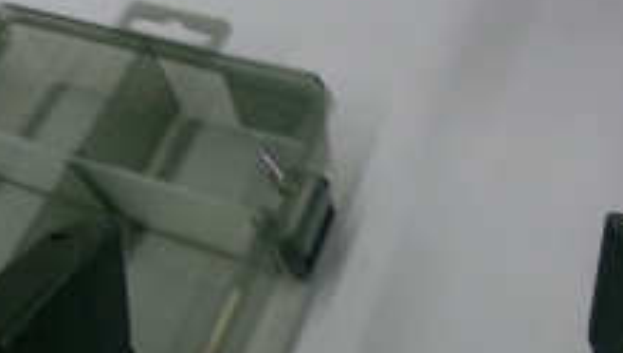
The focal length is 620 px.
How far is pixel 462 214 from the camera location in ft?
0.679

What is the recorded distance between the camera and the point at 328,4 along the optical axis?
26.2cm

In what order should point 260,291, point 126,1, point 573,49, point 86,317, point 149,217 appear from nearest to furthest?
point 86,317 < point 260,291 < point 149,217 < point 573,49 < point 126,1

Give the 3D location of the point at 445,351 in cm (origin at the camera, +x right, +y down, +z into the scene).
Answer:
(4.1, 5.3, 18.5)

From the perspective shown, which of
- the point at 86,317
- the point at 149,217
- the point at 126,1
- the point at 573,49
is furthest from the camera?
the point at 126,1

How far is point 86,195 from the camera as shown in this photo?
0.649 ft

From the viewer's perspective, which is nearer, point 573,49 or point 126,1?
point 573,49

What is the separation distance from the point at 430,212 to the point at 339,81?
66mm

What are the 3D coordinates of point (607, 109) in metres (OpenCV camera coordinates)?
(0.105, -0.024, 0.220)

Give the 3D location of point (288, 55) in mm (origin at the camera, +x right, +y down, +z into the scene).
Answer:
(-9, -48, 251)

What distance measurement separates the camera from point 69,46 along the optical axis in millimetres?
227

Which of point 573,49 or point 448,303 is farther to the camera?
point 573,49

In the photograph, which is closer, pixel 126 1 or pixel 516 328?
pixel 516 328

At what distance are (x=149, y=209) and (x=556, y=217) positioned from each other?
0.434 feet

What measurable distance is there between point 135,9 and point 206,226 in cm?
8.8

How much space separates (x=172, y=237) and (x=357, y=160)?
0.231 ft

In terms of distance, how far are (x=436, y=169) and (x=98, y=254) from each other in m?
0.151

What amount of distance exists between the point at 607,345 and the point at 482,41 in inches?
6.65

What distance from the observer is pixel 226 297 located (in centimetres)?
15.8

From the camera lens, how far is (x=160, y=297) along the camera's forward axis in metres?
0.203

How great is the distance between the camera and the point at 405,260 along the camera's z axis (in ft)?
0.661

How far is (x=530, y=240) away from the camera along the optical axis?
20.0 cm

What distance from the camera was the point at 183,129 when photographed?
0.236 m
